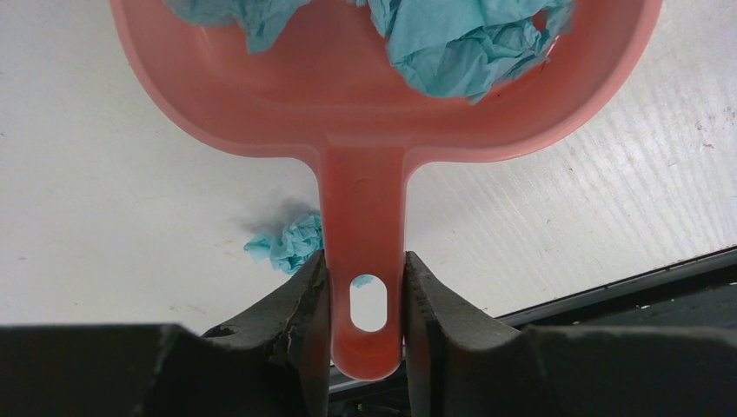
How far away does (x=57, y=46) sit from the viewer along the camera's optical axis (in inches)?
5.95

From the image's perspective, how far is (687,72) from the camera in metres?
0.134

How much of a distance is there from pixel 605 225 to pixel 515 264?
49 millimetres

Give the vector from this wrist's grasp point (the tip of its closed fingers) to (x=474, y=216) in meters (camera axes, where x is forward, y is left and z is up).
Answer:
(0.041, -0.050, 0.020)

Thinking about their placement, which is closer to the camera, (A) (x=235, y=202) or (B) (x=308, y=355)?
(B) (x=308, y=355)

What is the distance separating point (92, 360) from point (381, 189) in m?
0.087

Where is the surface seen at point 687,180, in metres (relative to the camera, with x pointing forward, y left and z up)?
(0.164, -0.135, 0.018)

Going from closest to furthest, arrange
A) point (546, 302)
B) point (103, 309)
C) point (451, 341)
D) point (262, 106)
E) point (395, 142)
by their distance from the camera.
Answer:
point (451, 341) < point (395, 142) < point (262, 106) < point (546, 302) < point (103, 309)

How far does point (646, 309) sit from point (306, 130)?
23.7 cm

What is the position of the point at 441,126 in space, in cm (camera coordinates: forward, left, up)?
(12.2, -2.0, 3.0)

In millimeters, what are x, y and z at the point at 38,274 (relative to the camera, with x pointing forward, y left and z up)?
(271, 249, -39)

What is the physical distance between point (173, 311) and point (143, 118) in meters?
0.172

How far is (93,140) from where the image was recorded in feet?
0.601

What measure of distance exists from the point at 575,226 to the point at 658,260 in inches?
2.08

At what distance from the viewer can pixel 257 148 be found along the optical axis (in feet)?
0.375

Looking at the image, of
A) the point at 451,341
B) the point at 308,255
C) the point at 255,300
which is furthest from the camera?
the point at 255,300

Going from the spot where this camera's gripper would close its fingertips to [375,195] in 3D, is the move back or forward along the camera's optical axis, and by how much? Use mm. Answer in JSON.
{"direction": "back", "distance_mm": 37}

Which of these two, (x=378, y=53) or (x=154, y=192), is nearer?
(x=378, y=53)

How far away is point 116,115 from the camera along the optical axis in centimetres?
17.2

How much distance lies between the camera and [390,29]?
0.360ft

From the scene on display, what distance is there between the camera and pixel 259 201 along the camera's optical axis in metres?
0.199

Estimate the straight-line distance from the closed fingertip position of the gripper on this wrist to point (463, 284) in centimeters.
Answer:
9.6

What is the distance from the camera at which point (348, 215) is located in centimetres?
11.4

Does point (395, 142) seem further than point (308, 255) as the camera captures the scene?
No

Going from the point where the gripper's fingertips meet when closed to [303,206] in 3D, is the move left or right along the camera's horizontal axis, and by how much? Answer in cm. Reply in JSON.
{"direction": "left", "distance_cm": 3.8}

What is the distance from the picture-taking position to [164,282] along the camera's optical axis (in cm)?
26.1

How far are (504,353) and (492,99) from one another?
0.108 meters
